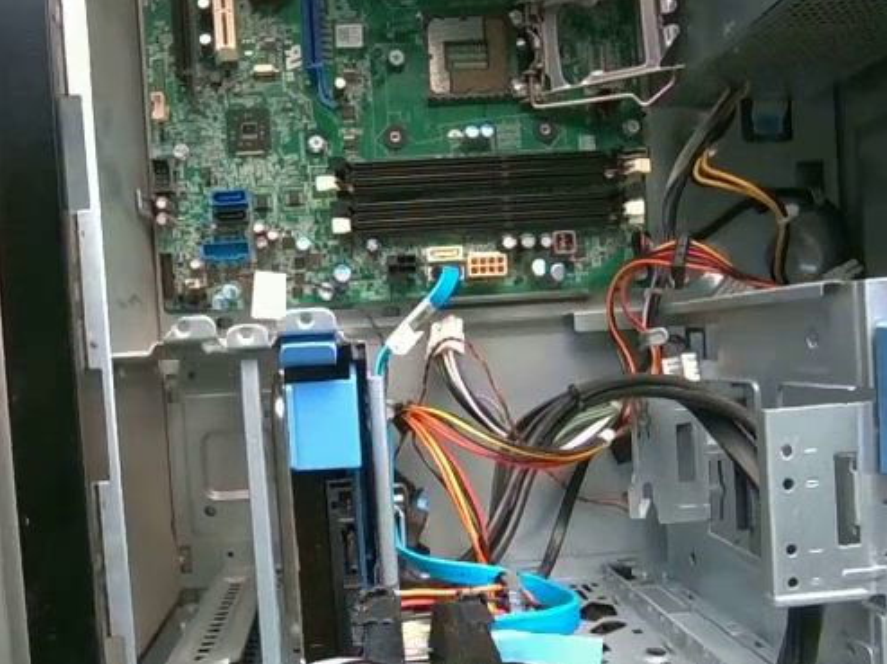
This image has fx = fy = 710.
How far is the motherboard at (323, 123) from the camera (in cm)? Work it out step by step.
Physical size ≈ 24.4 cm
Edges: (148, 123), (641, 123)
Size in the image = 641 - 148 = 493 px
Depth = focal length × physical size / size in the image = 710 × 24.4 / 493 = 35.1 cm
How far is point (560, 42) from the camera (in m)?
0.352
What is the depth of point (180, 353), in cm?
22.0
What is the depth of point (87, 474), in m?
0.197
